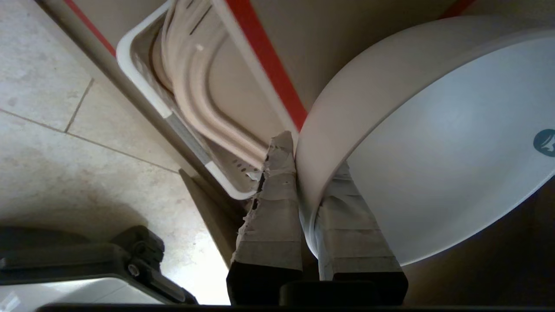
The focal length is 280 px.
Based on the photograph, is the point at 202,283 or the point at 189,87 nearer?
the point at 189,87

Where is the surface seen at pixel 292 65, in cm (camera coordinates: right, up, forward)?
(0.6, 4.3, 13.0)

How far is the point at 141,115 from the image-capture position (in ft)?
1.487

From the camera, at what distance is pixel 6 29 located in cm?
41.6

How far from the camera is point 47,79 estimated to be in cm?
46.0

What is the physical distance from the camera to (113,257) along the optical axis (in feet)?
1.366

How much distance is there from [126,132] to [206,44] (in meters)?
0.431

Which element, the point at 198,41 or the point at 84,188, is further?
the point at 84,188

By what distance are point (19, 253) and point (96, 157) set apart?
0.210 metres

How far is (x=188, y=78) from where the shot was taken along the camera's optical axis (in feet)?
0.675

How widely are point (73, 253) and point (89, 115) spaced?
0.248 meters

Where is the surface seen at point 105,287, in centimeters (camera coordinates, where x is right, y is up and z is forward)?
(-24.1, -17.9, 38.7)

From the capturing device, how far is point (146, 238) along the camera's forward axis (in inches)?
22.14

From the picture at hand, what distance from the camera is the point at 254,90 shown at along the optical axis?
220 mm

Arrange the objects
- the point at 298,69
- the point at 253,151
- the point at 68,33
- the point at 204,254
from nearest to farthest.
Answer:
the point at 298,69 → the point at 253,151 → the point at 68,33 → the point at 204,254

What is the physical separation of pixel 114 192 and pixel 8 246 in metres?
0.189

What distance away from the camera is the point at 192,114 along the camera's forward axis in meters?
0.217

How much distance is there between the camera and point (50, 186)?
51.8cm

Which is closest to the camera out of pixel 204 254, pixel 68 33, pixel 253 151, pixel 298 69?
pixel 298 69

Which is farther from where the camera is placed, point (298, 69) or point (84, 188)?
point (84, 188)

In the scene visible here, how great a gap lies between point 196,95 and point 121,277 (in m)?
0.328

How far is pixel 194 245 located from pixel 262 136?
1.916 feet

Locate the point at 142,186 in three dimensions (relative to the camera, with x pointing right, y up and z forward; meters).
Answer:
(-0.294, -0.060, 0.605)
